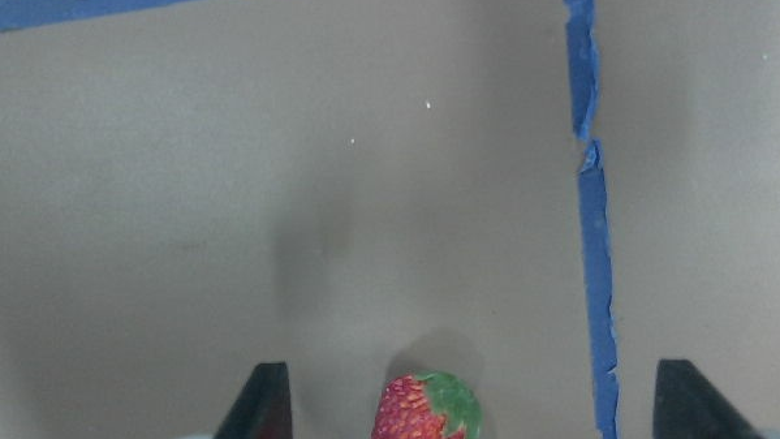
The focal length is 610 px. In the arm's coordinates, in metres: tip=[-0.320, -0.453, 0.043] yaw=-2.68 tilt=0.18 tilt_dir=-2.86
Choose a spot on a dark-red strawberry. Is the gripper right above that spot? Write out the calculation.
Dark-red strawberry: pixel (426, 425)
Spot straight below the gripper: (440, 315)
Error right in the picture ≈ -0.009 m
Error up in the picture ≈ -0.026 m
Picture right, in the arm's axes = (cos(yaw), sin(yaw)) = (cos(-2.68), sin(-2.68)) = (-0.895, -0.445)
Picture up, in the arm's axes = (-sin(yaw), cos(yaw)) = (0.445, -0.895)
Move = error right * picture right + error up * picture up = -0.009 * (-0.895, -0.445) + (-0.026) * (0.445, -0.895) = (-0.004, 0.027) m
Target = tip + move = (-0.320, -0.453) + (-0.004, 0.027) = (-0.324, -0.426) m
Length of the move = sqrt((-0.004)^2 + 0.027^2) = 0.027 m
Lined up (within 0.02 m)? 0.027 >= 0.02, so no
